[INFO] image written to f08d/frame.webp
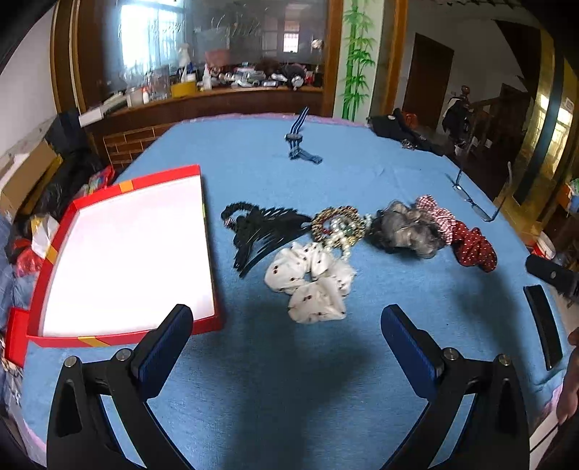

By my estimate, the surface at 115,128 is 718 mm from the camera.
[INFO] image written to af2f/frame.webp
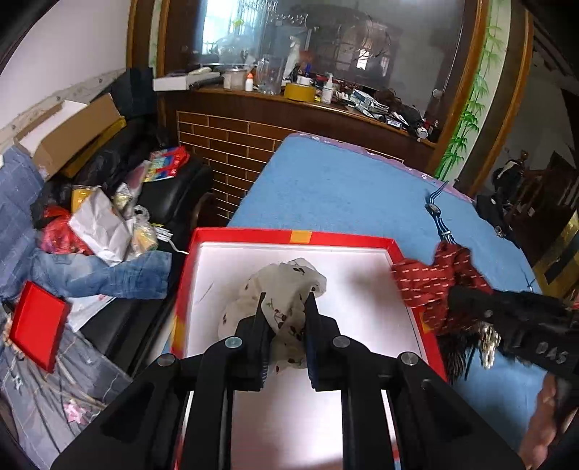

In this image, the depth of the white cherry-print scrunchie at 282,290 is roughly 115 mm.
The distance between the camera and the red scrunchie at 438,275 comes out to 135 mm.
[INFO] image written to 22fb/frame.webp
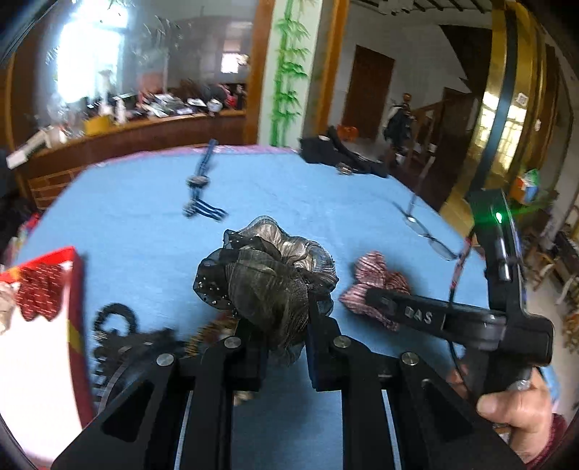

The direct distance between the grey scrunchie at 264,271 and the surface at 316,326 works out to 33 mm.
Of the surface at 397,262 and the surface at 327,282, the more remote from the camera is the surface at 397,262.
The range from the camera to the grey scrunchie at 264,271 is 87 mm.
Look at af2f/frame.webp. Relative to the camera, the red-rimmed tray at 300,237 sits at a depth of 271 mm.
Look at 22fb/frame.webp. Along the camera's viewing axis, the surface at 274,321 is 91 mm out.
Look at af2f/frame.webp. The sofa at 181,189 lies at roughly 755 mm from the camera.
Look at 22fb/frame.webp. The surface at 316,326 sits 89 mm from the camera.
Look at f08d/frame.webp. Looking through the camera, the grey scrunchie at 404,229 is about 211 mm away.
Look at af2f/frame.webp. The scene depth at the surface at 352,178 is 462 mm.
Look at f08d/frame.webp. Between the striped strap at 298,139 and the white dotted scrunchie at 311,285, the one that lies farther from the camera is the striped strap.
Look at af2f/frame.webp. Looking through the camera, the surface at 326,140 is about 590 mm away.
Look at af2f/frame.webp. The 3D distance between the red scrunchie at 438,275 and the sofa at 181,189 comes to 835 mm.
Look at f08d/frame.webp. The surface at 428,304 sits 207 mm from the camera.
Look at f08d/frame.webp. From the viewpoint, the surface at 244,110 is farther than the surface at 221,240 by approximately 465 mm.
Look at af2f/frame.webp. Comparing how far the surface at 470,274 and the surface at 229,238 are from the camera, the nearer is the surface at 470,274.
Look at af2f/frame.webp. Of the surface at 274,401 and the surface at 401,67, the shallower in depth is the surface at 274,401.
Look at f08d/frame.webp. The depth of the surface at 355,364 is 167 mm.
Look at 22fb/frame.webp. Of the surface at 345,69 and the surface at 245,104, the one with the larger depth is the surface at 345,69.
